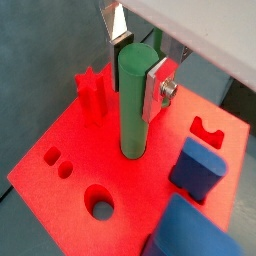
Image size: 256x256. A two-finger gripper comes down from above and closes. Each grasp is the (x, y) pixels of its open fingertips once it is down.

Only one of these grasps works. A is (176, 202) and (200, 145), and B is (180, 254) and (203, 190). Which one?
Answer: A

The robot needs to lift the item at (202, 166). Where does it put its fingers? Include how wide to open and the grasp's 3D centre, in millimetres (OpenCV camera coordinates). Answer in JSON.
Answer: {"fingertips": [[156, 162], [232, 195]], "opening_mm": 77, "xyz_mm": [70, 38, 162]}

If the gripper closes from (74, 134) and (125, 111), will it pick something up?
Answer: No

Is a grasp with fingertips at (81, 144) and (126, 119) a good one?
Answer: No

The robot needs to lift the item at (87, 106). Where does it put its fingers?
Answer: [[73, 108], [113, 95]]

